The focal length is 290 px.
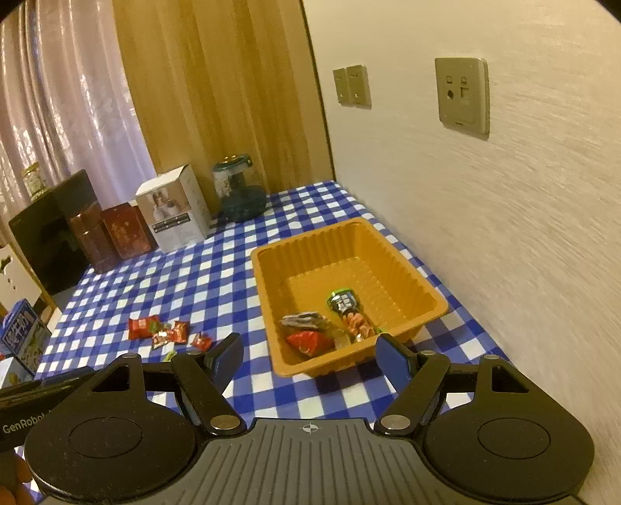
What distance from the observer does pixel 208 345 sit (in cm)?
42.7

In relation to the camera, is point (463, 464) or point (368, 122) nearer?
point (463, 464)

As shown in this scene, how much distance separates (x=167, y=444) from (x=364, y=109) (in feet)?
1.988

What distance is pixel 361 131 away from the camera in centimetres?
56.8

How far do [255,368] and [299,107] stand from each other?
0.690 meters

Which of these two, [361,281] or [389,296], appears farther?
[361,281]

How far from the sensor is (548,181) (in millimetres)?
189

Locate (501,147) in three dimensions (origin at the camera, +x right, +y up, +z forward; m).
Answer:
(0.201, 0.126, 0.235)

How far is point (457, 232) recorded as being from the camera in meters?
0.367

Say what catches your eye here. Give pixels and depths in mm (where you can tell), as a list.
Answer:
- orange tray [431,289]: 346 mm
- blue packet [23,336]

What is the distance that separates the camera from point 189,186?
691 millimetres

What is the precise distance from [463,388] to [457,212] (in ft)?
1.104

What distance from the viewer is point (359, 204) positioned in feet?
2.337

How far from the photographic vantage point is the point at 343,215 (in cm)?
68.2

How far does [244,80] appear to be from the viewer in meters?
0.651

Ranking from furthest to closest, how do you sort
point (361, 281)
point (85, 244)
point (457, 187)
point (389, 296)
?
point (85, 244)
point (361, 281)
point (389, 296)
point (457, 187)

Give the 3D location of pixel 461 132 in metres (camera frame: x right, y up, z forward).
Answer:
(0.183, 0.164, 0.285)

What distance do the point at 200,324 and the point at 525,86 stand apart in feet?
1.842
